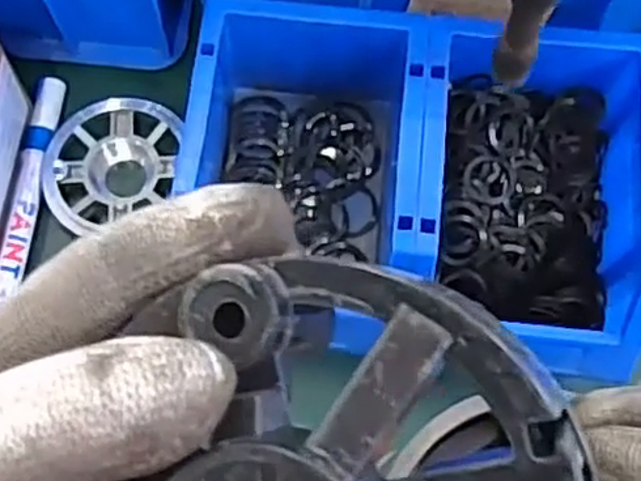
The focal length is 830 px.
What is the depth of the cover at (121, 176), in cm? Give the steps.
Edges: (42, 167), (175, 167)
Physical size ~ 6.9 cm
Size in pixels = 175 - 42 = 133 px
Depth = focal length * physical size / size in pixels = 830 * 6.9 / 133 = 43.1 cm
